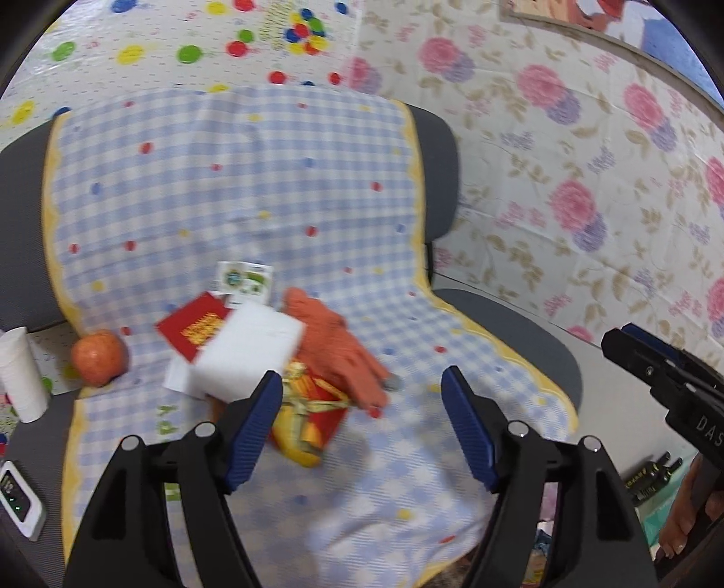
Out of the small printed carton seen at x=247, y=281 and the red-and-gold wrapper seen at x=312, y=416, closest to the camera is the red-and-gold wrapper.
Seen from the camera, of the blue checked cloth seen at x=254, y=181 and the red packet seen at x=195, y=330 the further one is the blue checked cloth.
Of the two, the point at x=131, y=231 and the point at x=225, y=211, the one nearest the camera is the point at x=131, y=231.
The red packet seen at x=195, y=330 lies at a distance from the orange glove seen at x=337, y=348 of about 5.8 inches.
